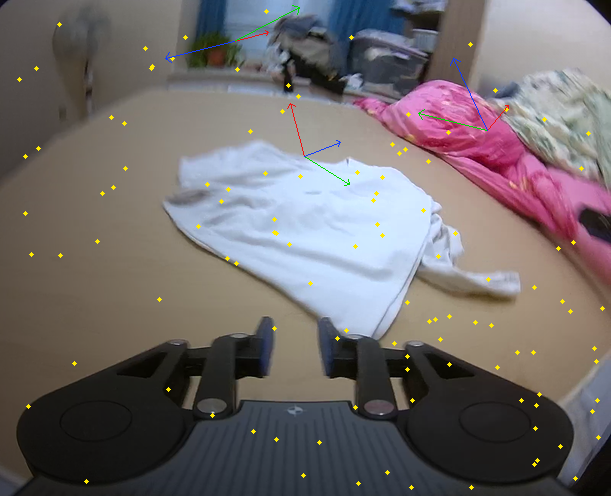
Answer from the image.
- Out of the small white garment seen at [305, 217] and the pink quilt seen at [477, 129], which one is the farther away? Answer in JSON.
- {"estimate": "pink quilt"}
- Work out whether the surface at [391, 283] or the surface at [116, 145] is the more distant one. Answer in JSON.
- {"estimate": "surface at [116, 145]"}
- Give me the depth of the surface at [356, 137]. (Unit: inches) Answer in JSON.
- {"estimate_in": 34.9}
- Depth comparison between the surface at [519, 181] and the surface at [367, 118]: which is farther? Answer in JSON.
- {"estimate": "surface at [367, 118]"}
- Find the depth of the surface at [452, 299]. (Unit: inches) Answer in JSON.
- {"estimate_in": 13.6}
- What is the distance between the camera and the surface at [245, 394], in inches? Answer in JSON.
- {"estimate_in": 8.2}
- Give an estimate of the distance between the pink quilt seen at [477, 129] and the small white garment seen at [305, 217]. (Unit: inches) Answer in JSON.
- {"estimate_in": 35.0}
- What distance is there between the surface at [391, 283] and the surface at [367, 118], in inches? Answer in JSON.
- {"estimate_in": 45.1}
